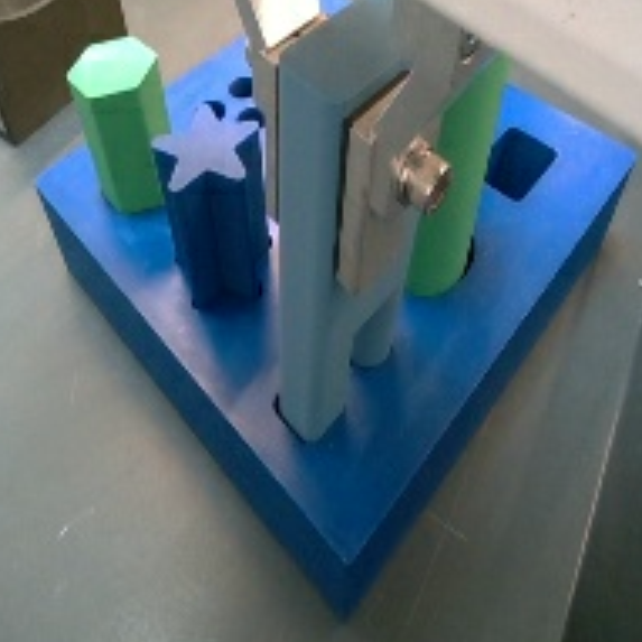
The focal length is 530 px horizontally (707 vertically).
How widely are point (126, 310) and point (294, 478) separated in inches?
4.38

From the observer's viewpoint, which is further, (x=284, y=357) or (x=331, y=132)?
(x=284, y=357)

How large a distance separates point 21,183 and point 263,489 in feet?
0.873

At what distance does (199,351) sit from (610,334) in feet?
0.711

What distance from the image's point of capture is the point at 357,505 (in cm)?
18.6

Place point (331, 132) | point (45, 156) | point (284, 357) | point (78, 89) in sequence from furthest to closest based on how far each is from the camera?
point (45, 156), point (78, 89), point (284, 357), point (331, 132)

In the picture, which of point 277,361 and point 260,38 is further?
point 277,361

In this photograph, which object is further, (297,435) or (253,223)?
(253,223)

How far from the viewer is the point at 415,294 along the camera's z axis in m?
0.235

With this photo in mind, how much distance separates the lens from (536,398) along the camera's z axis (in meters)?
0.267

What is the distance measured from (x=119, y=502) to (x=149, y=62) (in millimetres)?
153

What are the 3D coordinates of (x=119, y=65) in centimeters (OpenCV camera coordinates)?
(-9.2, -8.8, 23.7)

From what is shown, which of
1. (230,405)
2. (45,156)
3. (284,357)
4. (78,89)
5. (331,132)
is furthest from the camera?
(45,156)

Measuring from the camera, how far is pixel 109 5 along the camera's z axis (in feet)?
1.352

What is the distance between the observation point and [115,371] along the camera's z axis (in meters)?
0.276

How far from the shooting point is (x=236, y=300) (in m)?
0.234

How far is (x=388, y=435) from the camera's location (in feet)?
0.657

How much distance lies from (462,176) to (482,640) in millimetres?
137

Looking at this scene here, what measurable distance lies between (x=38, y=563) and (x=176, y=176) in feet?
0.469

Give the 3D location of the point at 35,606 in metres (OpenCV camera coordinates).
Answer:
(-0.121, 0.091, 0.215)

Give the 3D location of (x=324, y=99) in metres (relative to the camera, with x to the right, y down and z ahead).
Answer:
(0.001, -0.037, 0.116)

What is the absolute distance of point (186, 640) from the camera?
209mm

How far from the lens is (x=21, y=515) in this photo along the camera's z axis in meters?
0.235
